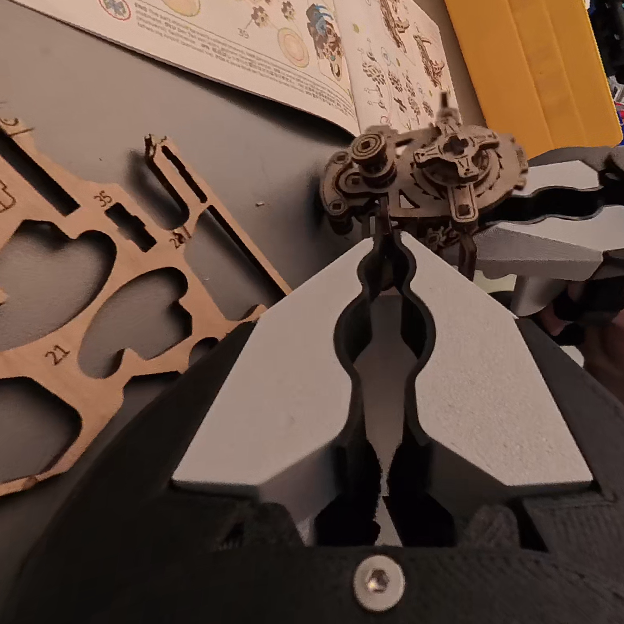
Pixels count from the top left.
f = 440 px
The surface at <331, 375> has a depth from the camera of 8.4 centimeters.
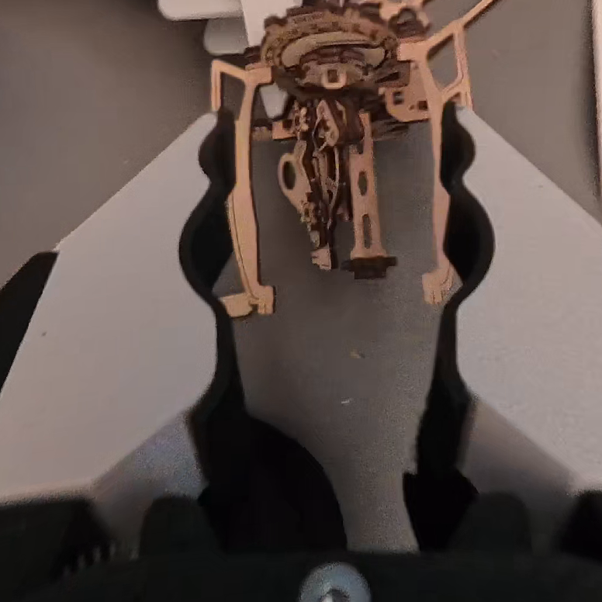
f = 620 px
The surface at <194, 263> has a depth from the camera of 9.8 centimeters.
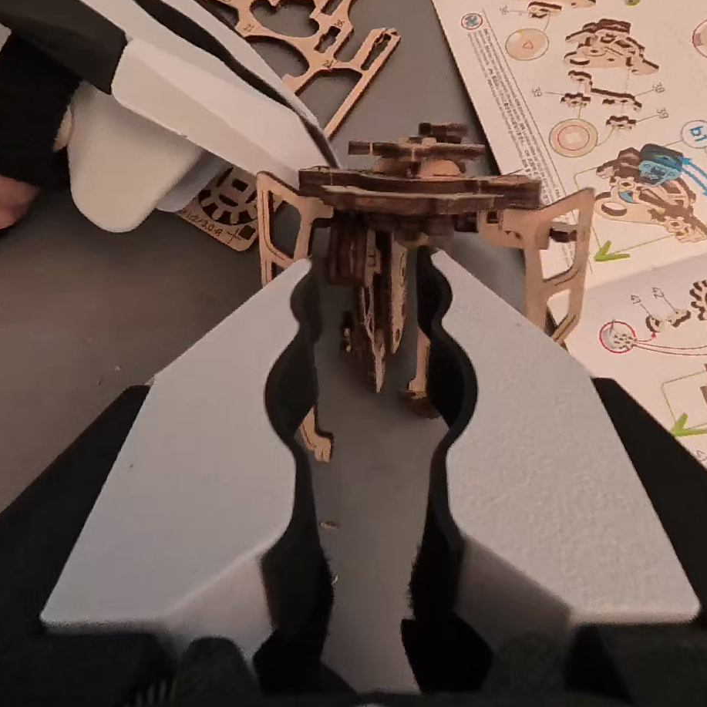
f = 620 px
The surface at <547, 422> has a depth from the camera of 8.7 centimeters.
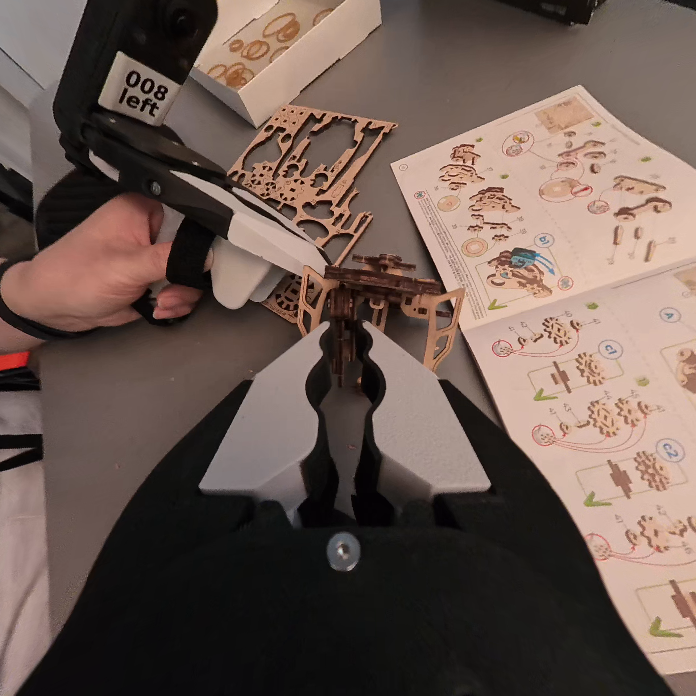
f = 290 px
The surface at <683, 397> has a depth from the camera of 13.3 centimeters.
